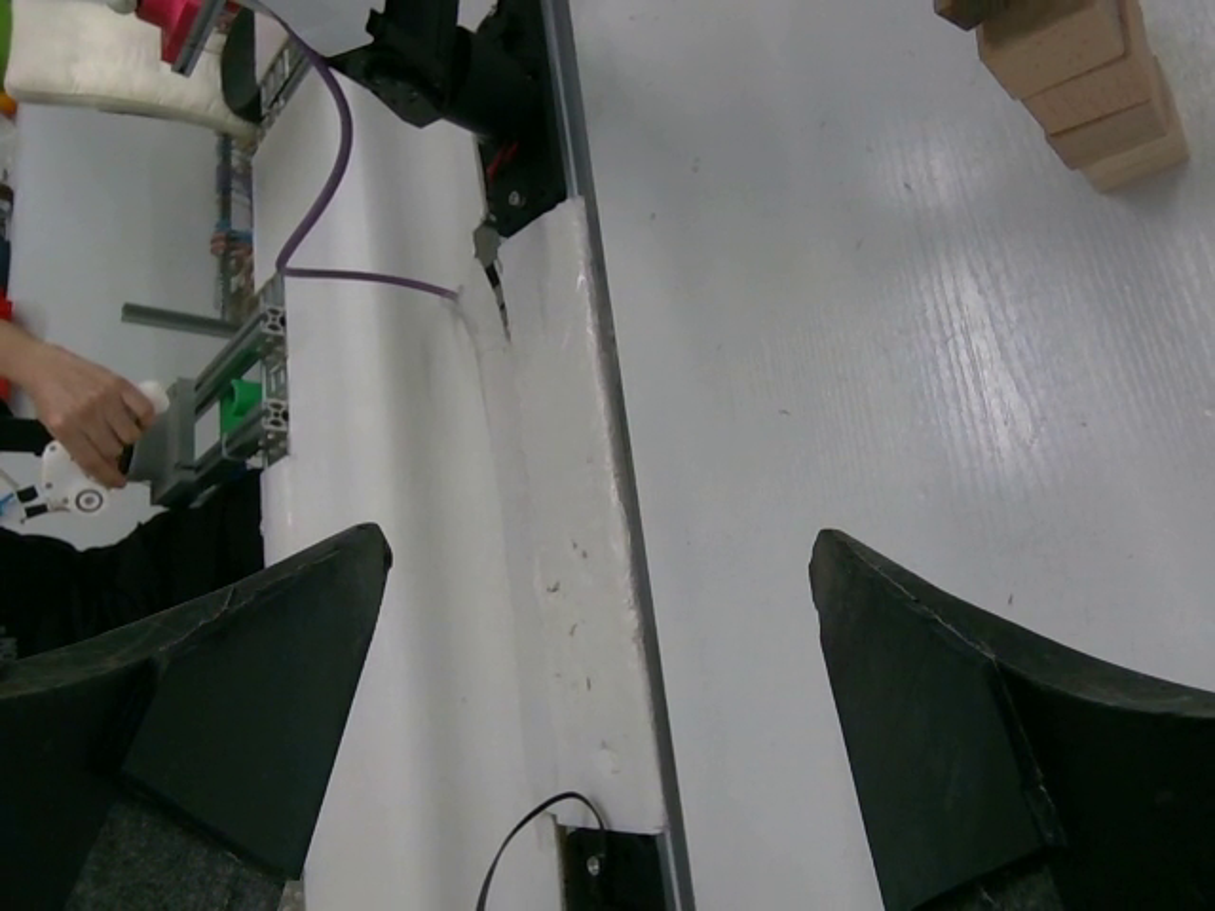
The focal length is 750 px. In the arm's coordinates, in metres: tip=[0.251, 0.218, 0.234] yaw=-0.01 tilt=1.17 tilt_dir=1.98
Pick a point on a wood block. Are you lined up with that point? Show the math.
Wood block: pixel (1115, 86)
Spot straight below the gripper: (993, 545)
Error right in the image: about 0.070 m
Error up in the image: about 0.136 m
Image right, in the arm's axes = (cos(yaw), sin(yaw)) = (cos(-0.01), sin(-0.01)) = (1.000, -0.010)
Image up, in the arm's axes = (-sin(yaw), cos(yaw)) = (0.010, 1.000)
Move = error right * image right + error up * image up = 0.070 * (1.000, -0.010) + 0.136 * (0.010, 1.000) = (0.071, 0.135) m
New position = tip + move = (0.251, 0.218) + (0.071, 0.135) = (0.322, 0.353) m
Distance to move = sqrt(0.071^2 + 0.135^2) = 0.153 m
Lined up (within 0.02 m)? 0.153 >= 0.02, so no
